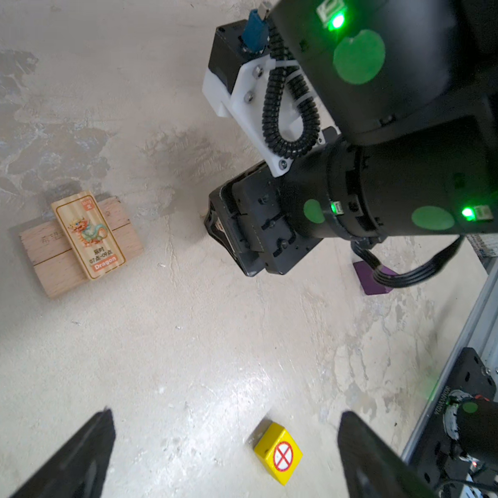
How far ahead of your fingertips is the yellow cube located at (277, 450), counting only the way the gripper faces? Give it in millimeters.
Approx. 75mm.
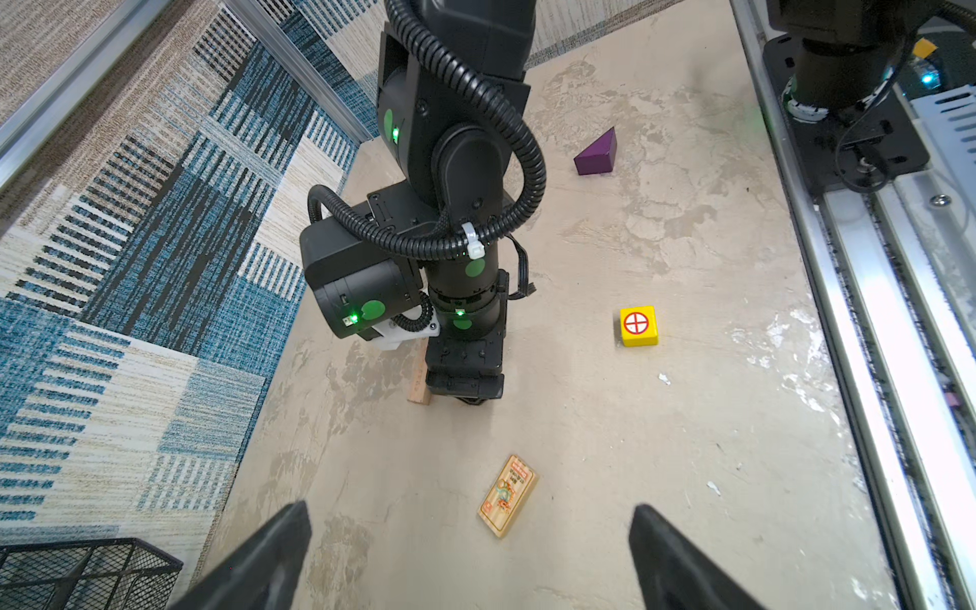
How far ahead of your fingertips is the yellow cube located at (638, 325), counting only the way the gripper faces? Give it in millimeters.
Approx. 204mm.
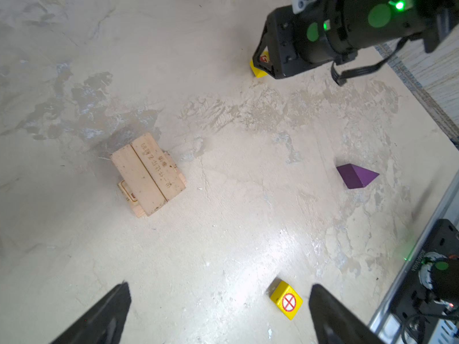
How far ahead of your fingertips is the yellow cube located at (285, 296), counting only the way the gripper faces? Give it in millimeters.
Approx. 94mm.
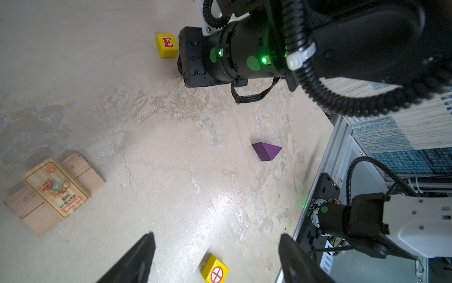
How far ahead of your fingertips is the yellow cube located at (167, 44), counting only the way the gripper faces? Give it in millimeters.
Approx. 251mm.
